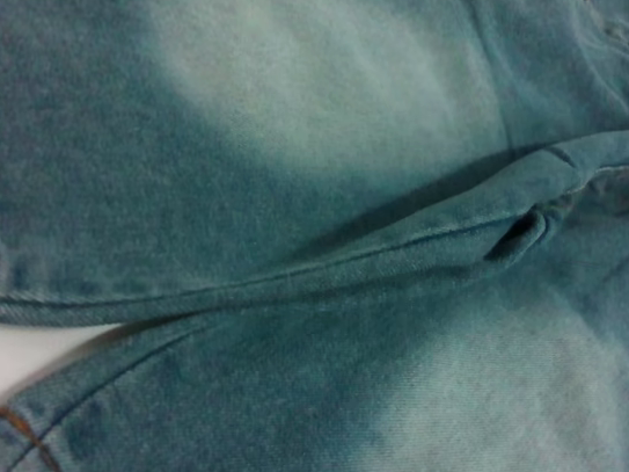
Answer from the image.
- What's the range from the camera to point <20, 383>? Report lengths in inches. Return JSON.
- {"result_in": 6.8}
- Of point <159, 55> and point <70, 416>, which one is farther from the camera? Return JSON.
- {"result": "point <159, 55>"}
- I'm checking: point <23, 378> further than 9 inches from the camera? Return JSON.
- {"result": false}
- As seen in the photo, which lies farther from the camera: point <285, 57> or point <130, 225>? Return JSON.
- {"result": "point <285, 57>"}
